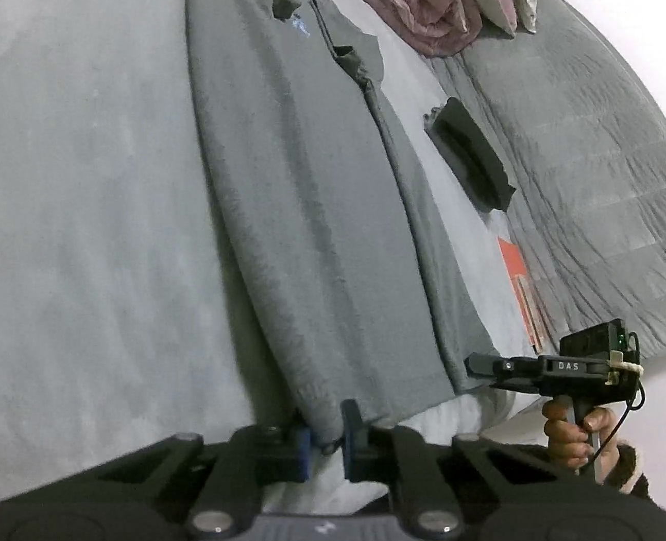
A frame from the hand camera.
Given the spot at pixel (422, 413) and the spot at pixel (388, 189), return the one farther from the camera.
Answer: The spot at pixel (388, 189).
What's the front-to-back distance from the grey bed near (46, 213) to the spot at pixel (311, 501), relative to the camera? Use millimeters.
Answer: About 40 mm.
Depth reading at the grey shirt near (298, 203)? Use millimeters.
Answer: About 211 mm.
Estimate the distance that separates the spot at pixel (311, 501) and the grey shirt near (298, 203). Use millimeters.
Answer: About 151 mm.
What distance is the spot at pixel (282, 247) from the camera at? Use millimeters.
Answer: About 176 mm.
